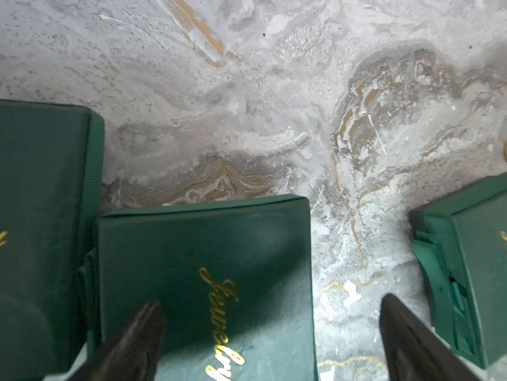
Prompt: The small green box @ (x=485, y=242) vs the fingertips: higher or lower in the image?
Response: Higher

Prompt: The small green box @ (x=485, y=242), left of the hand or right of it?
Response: Right

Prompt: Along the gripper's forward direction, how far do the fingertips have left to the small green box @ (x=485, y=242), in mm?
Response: About 52 millimetres

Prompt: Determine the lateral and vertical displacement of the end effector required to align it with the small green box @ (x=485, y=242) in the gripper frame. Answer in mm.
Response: 121 millimetres to the right; 22 millimetres down

